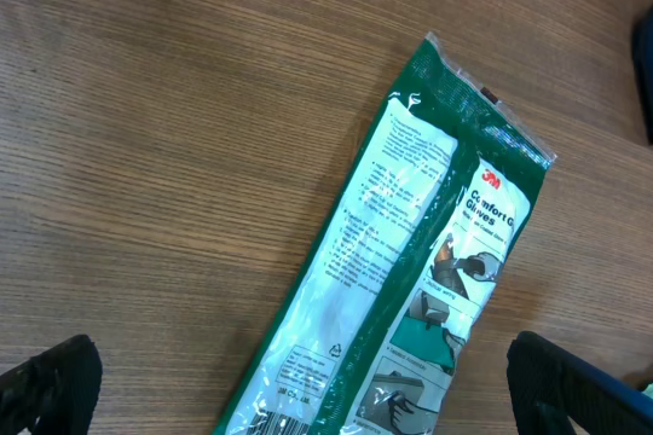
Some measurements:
[request] Lateral offset, tool tip to the long green packet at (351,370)?
[reply] 2.7 cm to the right
[request] how far ahead of the gripper tips is the long green packet along its axis
[reply] 9.4 cm
